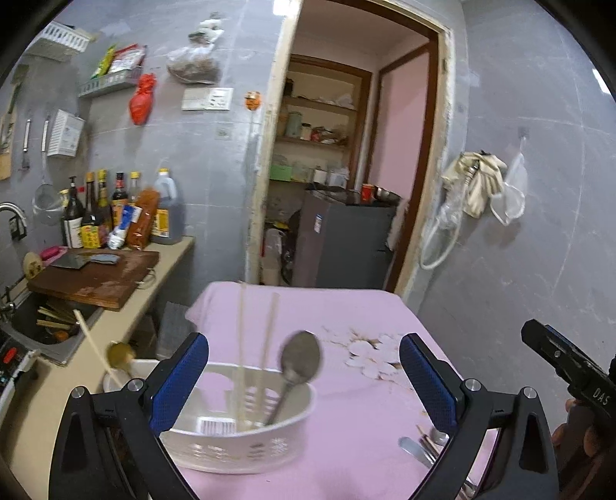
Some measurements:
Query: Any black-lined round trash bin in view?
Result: No
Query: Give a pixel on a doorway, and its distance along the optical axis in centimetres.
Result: <346, 154>, 203 centimeters
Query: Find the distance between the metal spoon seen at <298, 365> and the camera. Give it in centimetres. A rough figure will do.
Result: 19
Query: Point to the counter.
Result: <169, 254>
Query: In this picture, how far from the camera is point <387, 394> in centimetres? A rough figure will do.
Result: 32
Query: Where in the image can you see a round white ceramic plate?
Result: Round white ceramic plate not visible
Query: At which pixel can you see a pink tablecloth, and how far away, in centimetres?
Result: <346, 315>, 52 centimeters
